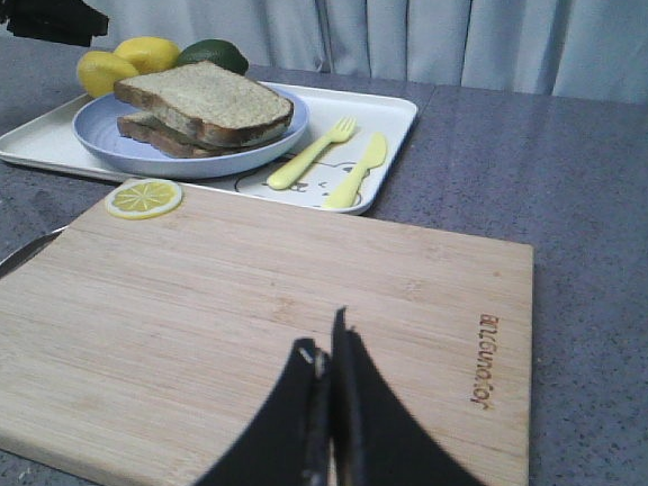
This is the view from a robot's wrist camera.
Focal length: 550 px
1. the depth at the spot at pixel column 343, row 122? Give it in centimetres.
approximately 58.6 centimetres
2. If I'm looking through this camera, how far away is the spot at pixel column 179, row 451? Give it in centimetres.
approximately 25.6 centimetres
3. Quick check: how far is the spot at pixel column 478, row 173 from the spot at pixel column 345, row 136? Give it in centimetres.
approximately 13.7 centimetres
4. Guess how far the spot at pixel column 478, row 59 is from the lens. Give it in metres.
approximately 0.670 metres
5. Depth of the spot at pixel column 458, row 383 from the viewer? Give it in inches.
approximately 11.3 inches
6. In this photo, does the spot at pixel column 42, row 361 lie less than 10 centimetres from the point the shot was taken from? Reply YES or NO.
NO
